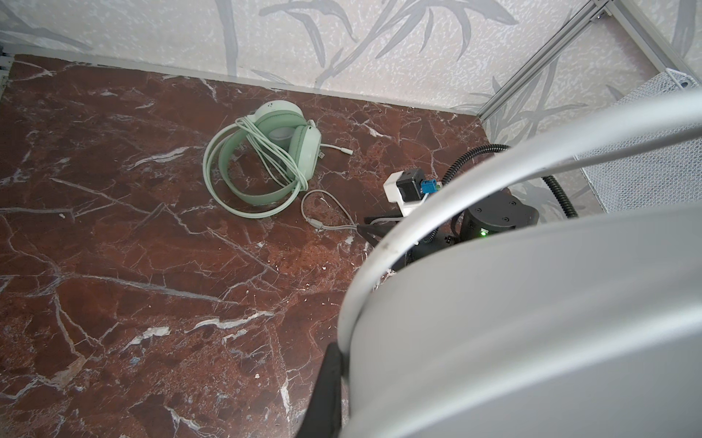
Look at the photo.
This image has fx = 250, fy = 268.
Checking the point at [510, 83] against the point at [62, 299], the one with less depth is the point at [62, 299].
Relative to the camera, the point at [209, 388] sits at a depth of 0.351 m.
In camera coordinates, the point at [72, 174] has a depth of 0.387 m.
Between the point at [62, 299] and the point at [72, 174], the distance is 0.183 m.
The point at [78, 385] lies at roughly 0.309 m from the camera.
